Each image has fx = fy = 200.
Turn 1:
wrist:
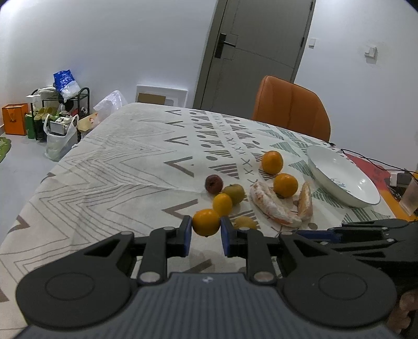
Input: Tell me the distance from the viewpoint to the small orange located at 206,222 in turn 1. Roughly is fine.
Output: 14 cm
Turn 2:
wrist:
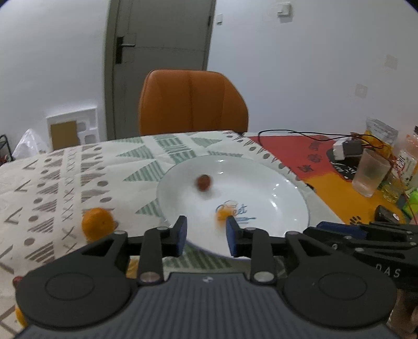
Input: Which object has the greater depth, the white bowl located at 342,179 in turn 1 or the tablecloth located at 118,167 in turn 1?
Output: The white bowl
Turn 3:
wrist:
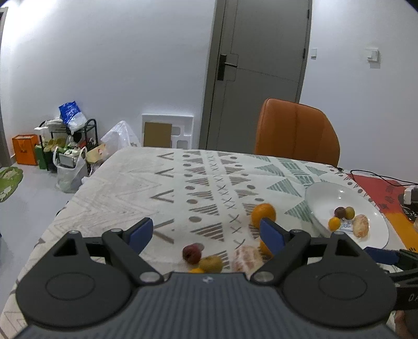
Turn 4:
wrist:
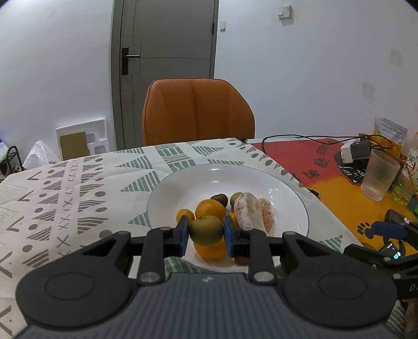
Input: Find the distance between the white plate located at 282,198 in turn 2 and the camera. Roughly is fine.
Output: 28 cm
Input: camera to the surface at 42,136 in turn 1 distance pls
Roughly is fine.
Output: 135 cm
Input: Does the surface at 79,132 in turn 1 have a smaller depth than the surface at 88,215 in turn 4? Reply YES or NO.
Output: NO
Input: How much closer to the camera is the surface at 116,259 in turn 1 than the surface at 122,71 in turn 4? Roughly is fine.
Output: 120 cm
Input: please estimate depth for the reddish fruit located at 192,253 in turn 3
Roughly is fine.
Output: 22 cm
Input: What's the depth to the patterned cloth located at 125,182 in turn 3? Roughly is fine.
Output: 36 cm
